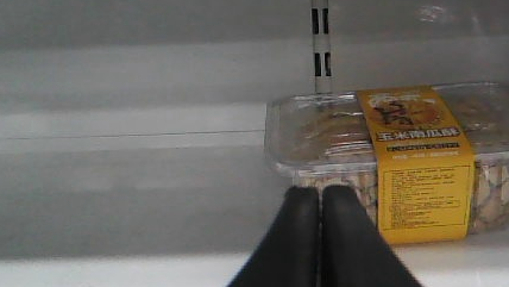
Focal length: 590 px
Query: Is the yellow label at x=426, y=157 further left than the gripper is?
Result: no
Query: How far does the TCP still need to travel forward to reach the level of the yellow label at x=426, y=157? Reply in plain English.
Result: Along the tool axis, the yellow label at x=426, y=157 sits beyond the tool tip by 289 millimeters.
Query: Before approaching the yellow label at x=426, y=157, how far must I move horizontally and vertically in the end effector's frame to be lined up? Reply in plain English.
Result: The sideways and vertical offset from the gripper's axis to the yellow label at x=426, y=157 is 85 millimeters to the right and 140 millimeters down.
